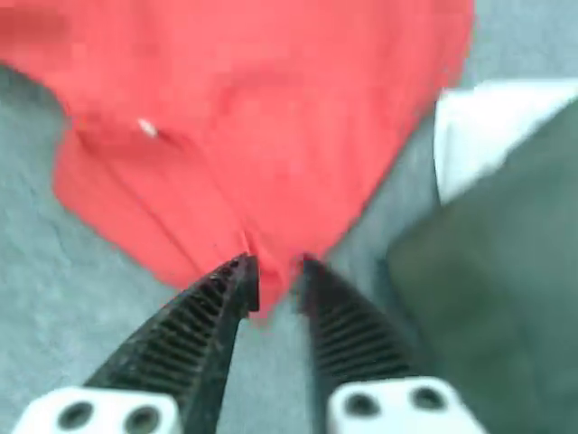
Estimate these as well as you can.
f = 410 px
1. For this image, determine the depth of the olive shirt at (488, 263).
185mm.
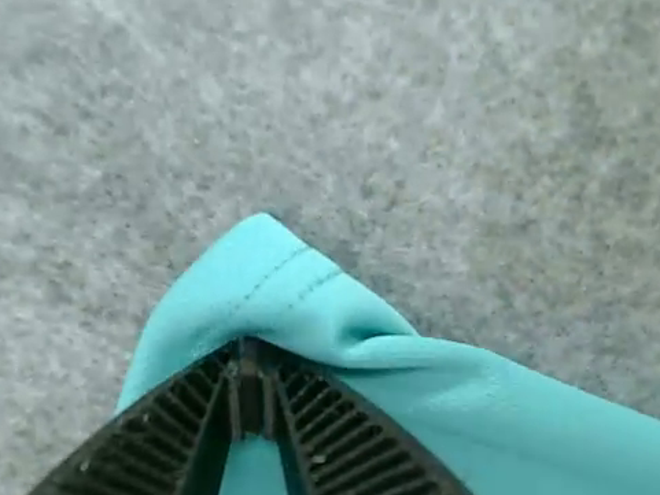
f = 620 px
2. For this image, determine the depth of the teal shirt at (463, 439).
127mm.
